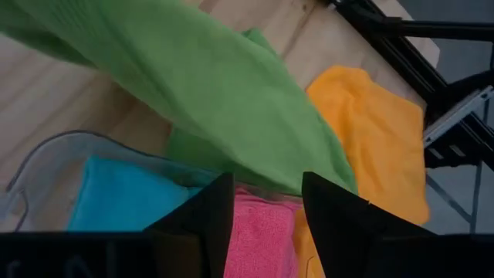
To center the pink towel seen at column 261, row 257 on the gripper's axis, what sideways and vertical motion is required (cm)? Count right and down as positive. [0.2, 12.8]
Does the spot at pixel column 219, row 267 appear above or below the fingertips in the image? below
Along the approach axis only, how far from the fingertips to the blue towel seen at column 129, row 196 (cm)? 9.0
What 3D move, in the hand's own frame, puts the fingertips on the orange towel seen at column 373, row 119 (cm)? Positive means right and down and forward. [21.2, 6.0, 33.7]
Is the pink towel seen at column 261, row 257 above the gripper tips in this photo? no
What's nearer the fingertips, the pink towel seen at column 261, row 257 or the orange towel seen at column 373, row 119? pink towel
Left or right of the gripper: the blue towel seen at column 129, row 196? left
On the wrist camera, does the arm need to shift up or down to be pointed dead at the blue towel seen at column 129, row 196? down
